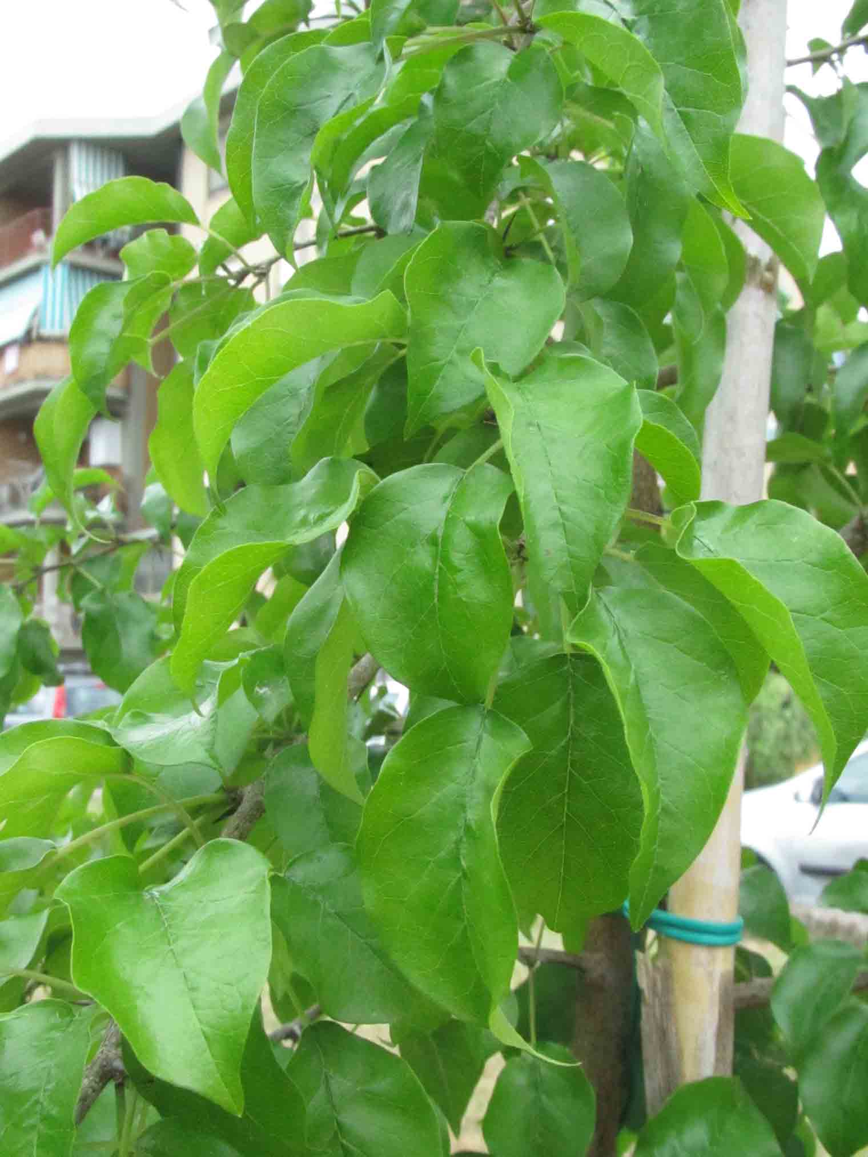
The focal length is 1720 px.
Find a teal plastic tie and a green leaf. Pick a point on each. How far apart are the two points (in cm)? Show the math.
Teal plastic tie: pixel (693, 928), depth ≈ 72.9 cm
Green leaf: pixel (664, 720), depth ≈ 47.7 cm
Offset in the image plane ≈ 11.8 cm
Depth offset = 72.9 - 47.7 = 25.2 cm
Total distance = √(offset in the image plane² + depth offset²) = √(11.8² + 25.2²) = 27.8 cm
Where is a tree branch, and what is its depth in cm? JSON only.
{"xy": [101, 1072], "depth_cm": 54.7}
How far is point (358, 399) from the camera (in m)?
0.590
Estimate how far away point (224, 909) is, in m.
0.488
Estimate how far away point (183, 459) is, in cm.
76.6
